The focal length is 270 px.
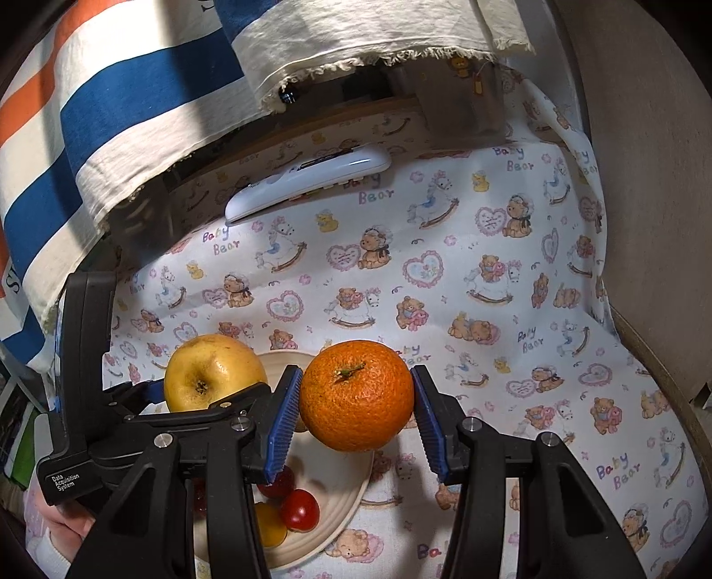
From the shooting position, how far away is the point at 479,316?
229 mm

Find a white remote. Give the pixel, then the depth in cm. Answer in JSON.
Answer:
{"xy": [307, 183], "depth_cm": 18.3}

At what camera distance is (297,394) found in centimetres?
10.5

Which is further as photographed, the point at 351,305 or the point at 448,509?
the point at 351,305

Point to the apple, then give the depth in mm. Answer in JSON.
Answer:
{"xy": [214, 372], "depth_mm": 162}

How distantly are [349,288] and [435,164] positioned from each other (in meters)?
0.130

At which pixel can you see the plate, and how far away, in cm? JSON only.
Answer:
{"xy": [338, 526], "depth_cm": 10.7}

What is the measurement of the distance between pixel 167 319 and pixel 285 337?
143 mm

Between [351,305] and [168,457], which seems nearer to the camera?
[168,457]

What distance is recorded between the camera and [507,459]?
0.061 m

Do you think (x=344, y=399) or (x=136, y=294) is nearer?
(x=344, y=399)

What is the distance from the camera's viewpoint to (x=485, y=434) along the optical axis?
68mm

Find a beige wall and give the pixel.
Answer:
(650, 178)

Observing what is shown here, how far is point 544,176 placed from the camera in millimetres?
183

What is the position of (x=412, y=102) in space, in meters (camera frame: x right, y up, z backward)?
(0.068, 0.240, -0.262)

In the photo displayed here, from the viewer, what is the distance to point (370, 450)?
99 millimetres

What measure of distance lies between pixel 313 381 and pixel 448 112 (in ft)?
0.774

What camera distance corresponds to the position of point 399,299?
0.250 metres

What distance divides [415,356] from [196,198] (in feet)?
1.070

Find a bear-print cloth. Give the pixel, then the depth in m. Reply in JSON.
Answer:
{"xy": [490, 312], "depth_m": 0.224}

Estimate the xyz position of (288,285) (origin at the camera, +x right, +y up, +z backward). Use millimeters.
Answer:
(-61, 13, -240)

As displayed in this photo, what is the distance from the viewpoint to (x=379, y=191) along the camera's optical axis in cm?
19.7
